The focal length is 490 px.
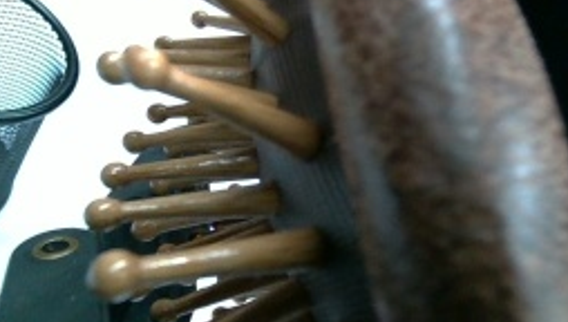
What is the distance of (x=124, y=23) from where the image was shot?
42.3cm

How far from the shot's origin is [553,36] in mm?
948

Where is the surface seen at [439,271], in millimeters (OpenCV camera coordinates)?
(14, 10, 43)

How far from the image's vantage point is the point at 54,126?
316mm

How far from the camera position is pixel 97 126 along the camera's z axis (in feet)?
1.106

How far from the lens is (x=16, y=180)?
10.94 inches

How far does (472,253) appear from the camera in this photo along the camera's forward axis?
4.2cm

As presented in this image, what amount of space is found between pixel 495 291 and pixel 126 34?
1.381 feet

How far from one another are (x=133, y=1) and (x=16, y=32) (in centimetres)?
23.5

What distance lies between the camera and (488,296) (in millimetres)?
40

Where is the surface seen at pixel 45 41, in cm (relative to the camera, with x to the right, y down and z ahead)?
(-11.0, -5.6, 22.8)

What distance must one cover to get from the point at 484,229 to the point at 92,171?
305mm

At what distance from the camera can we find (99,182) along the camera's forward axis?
0.311 metres

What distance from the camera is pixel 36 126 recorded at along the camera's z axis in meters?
0.215

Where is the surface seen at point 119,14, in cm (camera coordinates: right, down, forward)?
(-14.2, -12.7, 42.6)

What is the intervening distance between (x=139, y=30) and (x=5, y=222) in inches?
8.90
